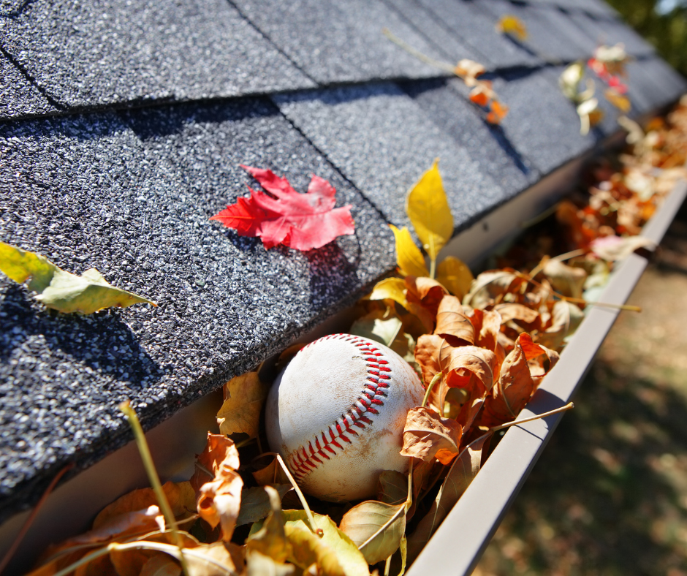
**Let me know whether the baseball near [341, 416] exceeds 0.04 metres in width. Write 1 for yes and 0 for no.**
1

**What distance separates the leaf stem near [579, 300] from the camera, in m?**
0.411 metres.

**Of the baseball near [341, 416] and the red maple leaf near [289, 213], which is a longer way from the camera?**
The red maple leaf.

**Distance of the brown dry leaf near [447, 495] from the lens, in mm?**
304 millimetres.

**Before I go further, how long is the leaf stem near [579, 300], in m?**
0.077 metres.

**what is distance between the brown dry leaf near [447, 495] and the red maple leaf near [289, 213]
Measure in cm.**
15.8 centimetres.

